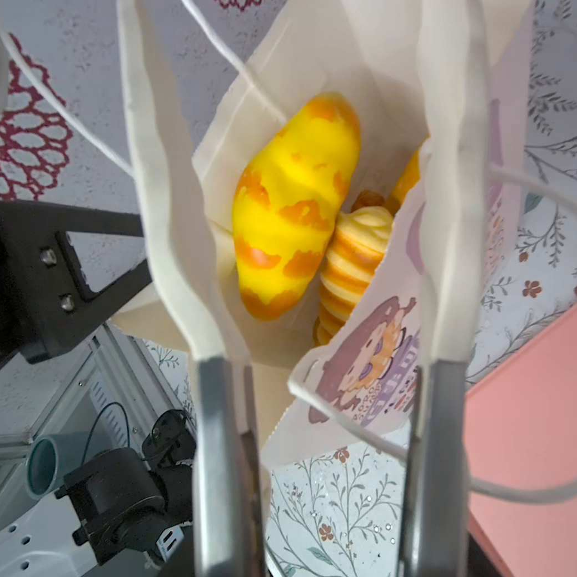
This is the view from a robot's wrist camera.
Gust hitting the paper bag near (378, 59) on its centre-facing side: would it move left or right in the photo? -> Right
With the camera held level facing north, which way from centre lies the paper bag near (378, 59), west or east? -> East
